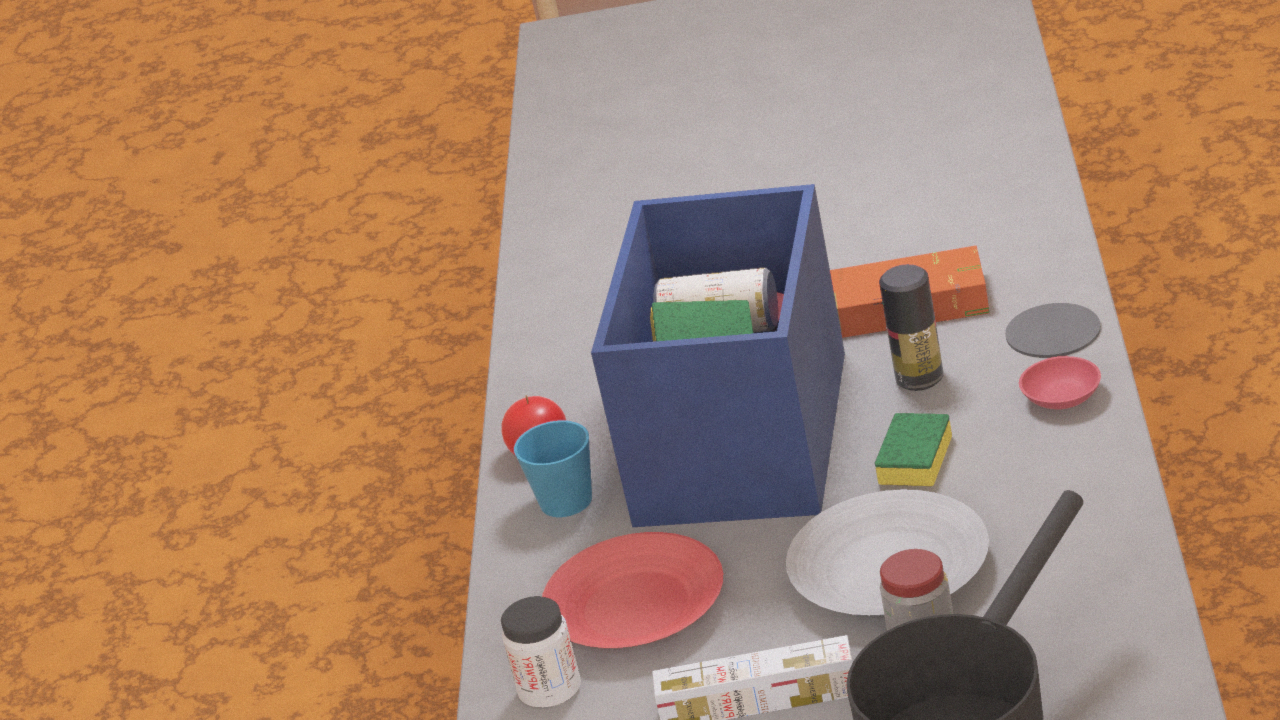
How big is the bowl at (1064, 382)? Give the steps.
True size ≈ 8.4 cm
Edge pixels: (1019, 382), (1099, 382)
Apparent size = 1099 - 1019 = 80 px
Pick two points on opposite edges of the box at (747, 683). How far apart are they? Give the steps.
True size ≈ 18.4 cm
Edge pixels: (656, 701), (850, 665)
Apparent size = sqrt((850 - 656)^2 + (701 - 665)^2) = 197 px
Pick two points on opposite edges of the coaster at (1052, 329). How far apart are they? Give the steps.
True size ≈ 10.2 cm
Edge pixels: (1006, 336), (1099, 323)
Apparent size = sqrt((1099 - 1006)^2 + (336 - 323)^2) = 94 px
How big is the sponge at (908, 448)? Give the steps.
True size ≈ 6.9 cm
Edge pixels: (880, 448), (946, 450)
Apparent size = sqrt((946 - 880)^2 + (450 - 448)^2) = 66 px
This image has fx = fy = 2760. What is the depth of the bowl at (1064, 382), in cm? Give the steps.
Distance = focal length * true size / apparent size = 2760 * 8.4 / 80 = 289.8 cm
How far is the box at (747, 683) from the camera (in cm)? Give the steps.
Distance = focal length * true size / apparent size = 2760 * 18.4 / 197 = 257.8 cm
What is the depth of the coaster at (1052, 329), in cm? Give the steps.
Distance = focal length * true size / apparent size = 2760 * 10.2 / 94 = 299.5 cm
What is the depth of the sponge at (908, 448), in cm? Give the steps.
Distance = focal length * true size / apparent size = 2760 * 6.9 / 66 = 288.5 cm
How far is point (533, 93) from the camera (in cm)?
378.2
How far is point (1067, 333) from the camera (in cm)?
303.0
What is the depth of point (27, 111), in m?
5.743
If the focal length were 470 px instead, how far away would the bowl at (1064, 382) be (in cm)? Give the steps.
Distance = focal length * true size / apparent size = 470 * 8.4 / 80 = 49.4 cm
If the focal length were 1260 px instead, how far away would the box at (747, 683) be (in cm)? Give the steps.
Distance = focal length * true size / apparent size = 1260 * 18.4 / 197 = 117.7 cm
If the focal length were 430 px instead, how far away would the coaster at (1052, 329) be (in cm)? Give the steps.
Distance = focal length * true size / apparent size = 430 * 10.2 / 94 = 46.7 cm
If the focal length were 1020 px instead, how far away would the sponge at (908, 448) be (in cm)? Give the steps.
Distance = focal length * true size / apparent size = 1020 * 6.9 / 66 = 106.6 cm
